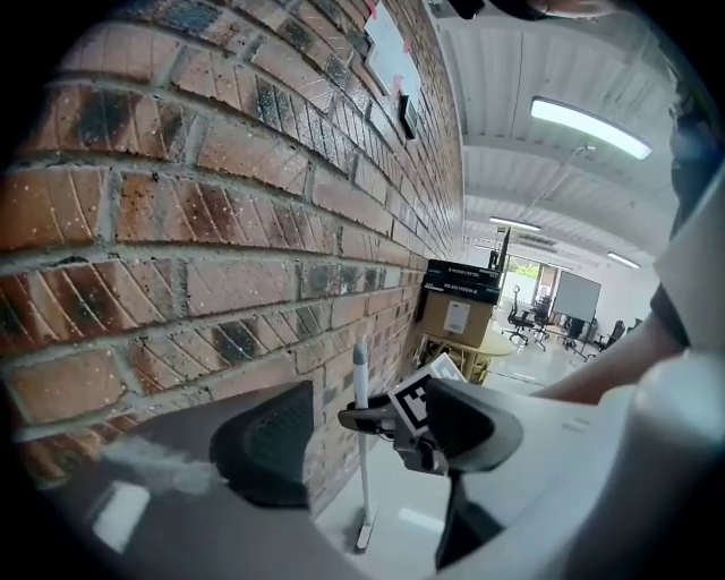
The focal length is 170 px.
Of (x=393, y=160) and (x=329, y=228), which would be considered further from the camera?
(x=393, y=160)

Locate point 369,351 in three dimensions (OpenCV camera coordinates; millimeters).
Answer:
(8, 151, 445)

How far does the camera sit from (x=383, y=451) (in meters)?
0.812

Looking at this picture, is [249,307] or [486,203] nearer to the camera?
[249,307]

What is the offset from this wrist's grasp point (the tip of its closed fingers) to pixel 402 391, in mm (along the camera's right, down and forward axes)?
(34, 58, 71)

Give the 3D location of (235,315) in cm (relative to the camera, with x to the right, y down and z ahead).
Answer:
(-12.4, 1.9, 13.8)

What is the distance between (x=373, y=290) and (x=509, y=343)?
985mm

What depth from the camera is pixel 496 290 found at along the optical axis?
666mm

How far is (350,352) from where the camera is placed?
35.5 cm

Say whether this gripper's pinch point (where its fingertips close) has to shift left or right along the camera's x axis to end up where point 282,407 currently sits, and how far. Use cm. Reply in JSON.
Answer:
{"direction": "left", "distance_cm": 4.4}

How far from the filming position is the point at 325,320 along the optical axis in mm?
259

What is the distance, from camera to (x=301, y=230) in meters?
0.182

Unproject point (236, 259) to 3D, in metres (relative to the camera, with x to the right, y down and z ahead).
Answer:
(-0.115, -0.031, 0.128)

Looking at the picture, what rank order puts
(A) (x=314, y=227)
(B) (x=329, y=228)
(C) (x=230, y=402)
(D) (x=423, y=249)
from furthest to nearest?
(D) (x=423, y=249) → (B) (x=329, y=228) → (A) (x=314, y=227) → (C) (x=230, y=402)

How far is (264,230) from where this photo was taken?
0.145m

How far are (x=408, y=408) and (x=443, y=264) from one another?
2.573 ft

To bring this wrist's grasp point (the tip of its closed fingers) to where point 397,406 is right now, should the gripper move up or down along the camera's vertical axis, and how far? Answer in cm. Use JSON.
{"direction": "down", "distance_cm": 7.7}

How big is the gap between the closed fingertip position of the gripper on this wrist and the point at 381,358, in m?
0.462

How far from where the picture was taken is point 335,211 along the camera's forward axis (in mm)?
219

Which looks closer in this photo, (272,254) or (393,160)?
(272,254)

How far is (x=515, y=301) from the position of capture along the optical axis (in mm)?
2995

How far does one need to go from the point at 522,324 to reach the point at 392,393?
417.3cm

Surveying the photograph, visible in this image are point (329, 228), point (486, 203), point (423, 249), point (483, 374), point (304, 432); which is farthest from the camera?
point (486, 203)

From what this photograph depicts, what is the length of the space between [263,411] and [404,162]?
1.642ft

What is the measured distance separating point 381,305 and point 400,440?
0.300 m

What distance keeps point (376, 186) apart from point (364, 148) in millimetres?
72

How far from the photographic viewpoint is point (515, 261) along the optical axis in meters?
4.426
